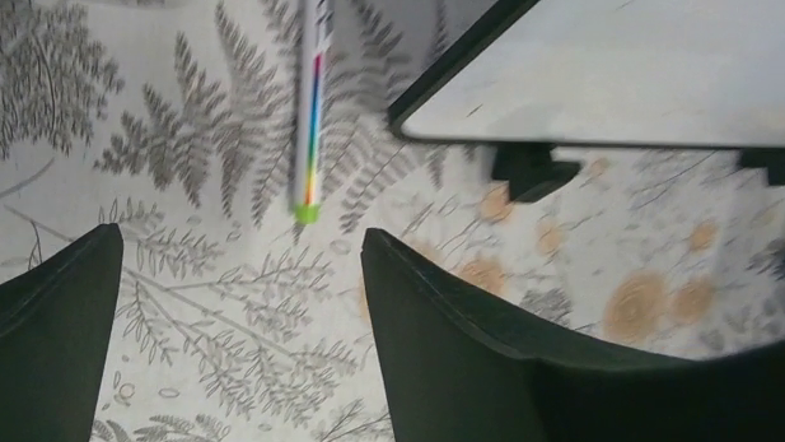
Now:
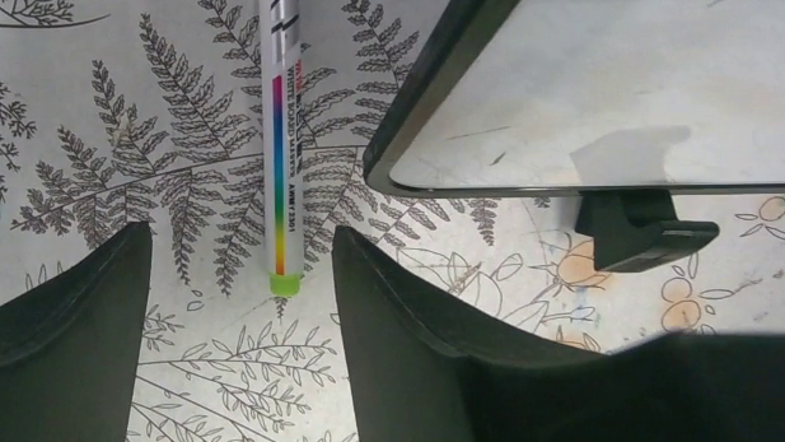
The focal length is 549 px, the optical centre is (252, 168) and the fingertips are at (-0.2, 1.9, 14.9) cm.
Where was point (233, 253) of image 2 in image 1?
[267, 192]
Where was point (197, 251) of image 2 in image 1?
[240, 190]
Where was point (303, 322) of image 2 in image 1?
[312, 249]
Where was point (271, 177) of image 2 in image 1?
[306, 131]
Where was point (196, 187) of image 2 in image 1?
[243, 139]
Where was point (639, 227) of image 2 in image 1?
[537, 166]
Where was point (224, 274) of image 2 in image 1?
[258, 209]
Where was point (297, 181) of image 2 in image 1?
[321, 135]
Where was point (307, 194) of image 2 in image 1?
[323, 147]
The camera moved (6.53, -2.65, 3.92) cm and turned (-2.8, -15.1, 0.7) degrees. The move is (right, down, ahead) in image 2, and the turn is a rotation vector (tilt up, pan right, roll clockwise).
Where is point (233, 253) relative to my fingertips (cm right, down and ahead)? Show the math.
Same point in image 1: (267, 192)
Lens distortion: small
Corrected for the turn = (267, 192) rotated by (2.8, 15.1, -0.7) degrees = (416, 164)
Shift in x = 416 - 233 = 183 px
Pixels from centre = 416 - 252 = 164 px
Depth = (focal length · move right - pixels from centre · move ahead) / shift = (549 · 6.53 - 164 · 3.92) / 183 = (3584.97 - 642.88) / 183 = 2942.09 / 183 = 16.1 cm
Right of the camera = (x - centre x) · depth / focal length = (233 - 252) · 16.1 / 549 = -0.6 cm
Down from the camera = (y - centre y) · depth / focal length = (253 - 168) · 16.1 / 549 = 2.5 cm
From the fingertips = (right, down, depth) - fingertips = (-0.6, 2.5, 16.1) - (-0.2, 1.9, 14.9) = (-0.4, 0.6, 1.2) cm
Is that point where the fingertips would close? maybe
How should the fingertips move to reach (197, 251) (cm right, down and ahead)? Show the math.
Same point in image 1: (240, 190)
Lens distortion: small
Corrected for the turn = (240, 190) rotated by (2.8, 15.1, -0.7) degrees = (387, 162)
Shift in x = 387 - 197 = 190 px
Pixels from centre = 387 - 252 = 135 px
Depth = (focal length · move right - pixels from centre · move ahead) / shift = (549 · 6.53 - 135 · 3.92) / 190 = (3584.97 - 529.2) / 190 = 3055.77 / 190 = 16.1 cm
Right of the camera = (x - centre x) · depth / focal length = (197 - 252) · 16.1 / 549 = -1.6 cm
Down from the camera = (y - centre y) · depth / focal length = (251 - 168) · 16.1 / 549 = 2.4 cm
From the fingertips = (right, down, depth) - fingertips = (-1.6, 2.4, 16.1) - (-0.2, 1.9, 14.9) = (-1.4, 0.5, 1.2) cm
Is that point where the fingertips would close? maybe
